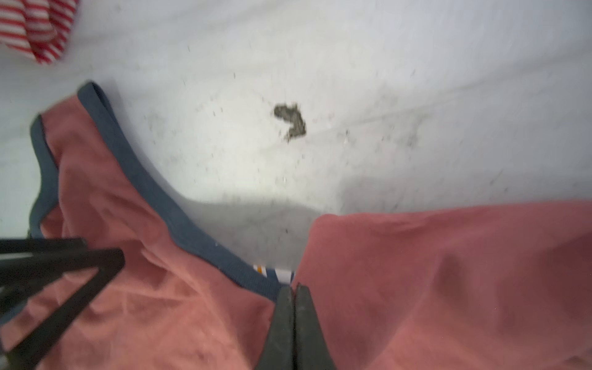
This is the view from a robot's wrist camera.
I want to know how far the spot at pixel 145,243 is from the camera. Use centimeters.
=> 16.5 centimeters
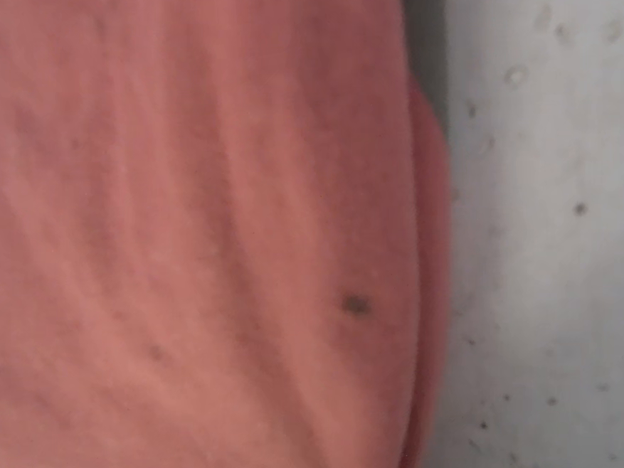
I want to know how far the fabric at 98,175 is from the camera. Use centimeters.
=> 8.1 centimeters
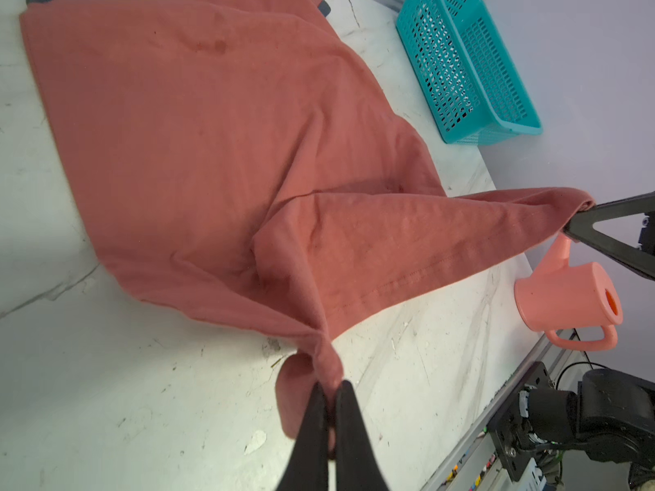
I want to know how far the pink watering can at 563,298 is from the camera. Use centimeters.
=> 44.7 centimeters
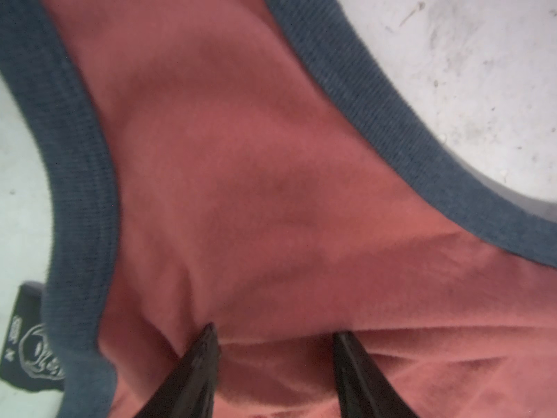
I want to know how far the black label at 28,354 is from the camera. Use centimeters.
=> 8.3 centimeters
